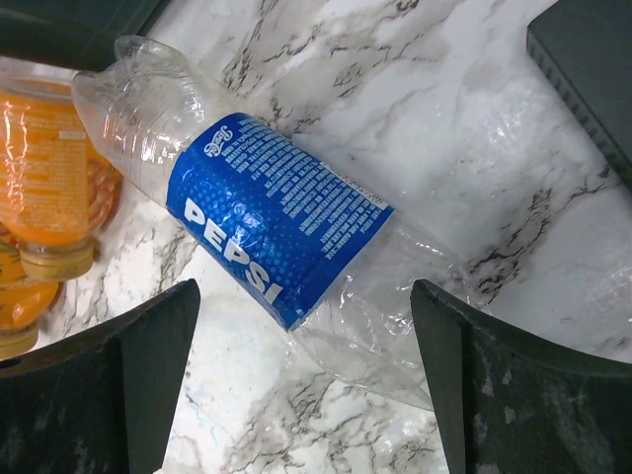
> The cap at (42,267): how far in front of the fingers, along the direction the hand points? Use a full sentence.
Counting only the direction the gripper points, the cap at (42,267) is ahead of the jaw tips by 59 mm.
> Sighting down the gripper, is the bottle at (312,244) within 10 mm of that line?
No
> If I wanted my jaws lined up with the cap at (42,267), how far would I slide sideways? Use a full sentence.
The horizontal offset in the image from the tool tip to the cap at (42,267) is 165 mm to the left.
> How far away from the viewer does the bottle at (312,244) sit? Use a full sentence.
The scene depth at the bottle at (312,244) is 135 mm.
